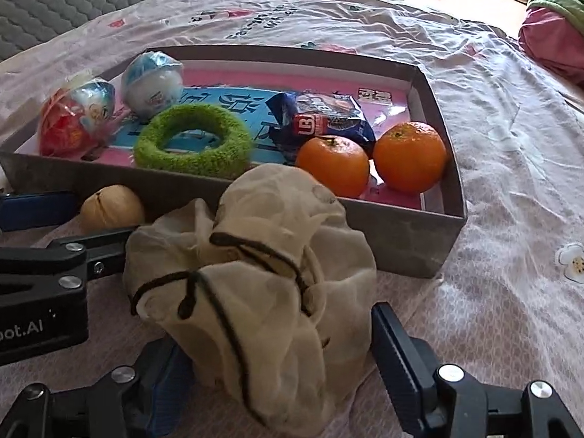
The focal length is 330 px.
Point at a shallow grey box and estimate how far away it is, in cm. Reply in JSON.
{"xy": [412, 242], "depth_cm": 13.2}
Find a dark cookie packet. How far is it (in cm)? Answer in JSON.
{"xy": [305, 114], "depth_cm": 17.9}
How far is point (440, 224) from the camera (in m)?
0.122
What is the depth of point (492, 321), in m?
0.115
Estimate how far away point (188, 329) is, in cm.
8.3
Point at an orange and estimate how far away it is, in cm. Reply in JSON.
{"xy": [337, 162], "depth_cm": 15.1}
